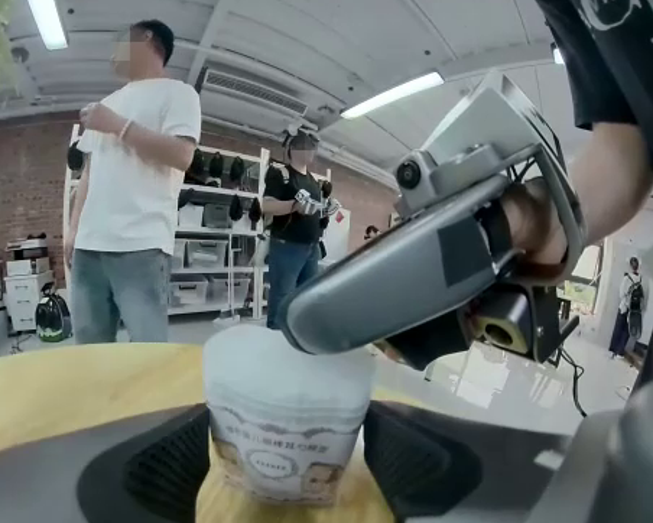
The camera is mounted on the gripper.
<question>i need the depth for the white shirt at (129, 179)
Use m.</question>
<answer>0.49 metres</answer>
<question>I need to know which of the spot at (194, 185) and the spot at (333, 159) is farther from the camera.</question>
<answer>the spot at (333, 159)</answer>
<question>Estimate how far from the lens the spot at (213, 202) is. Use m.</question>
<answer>2.41 metres</answer>
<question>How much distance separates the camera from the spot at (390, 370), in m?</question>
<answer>1.60 metres</answer>
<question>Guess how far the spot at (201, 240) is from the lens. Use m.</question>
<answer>2.03 metres</answer>
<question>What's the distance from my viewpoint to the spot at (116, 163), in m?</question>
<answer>0.46 metres</answer>
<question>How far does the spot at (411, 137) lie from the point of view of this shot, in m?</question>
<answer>3.68 metres</answer>
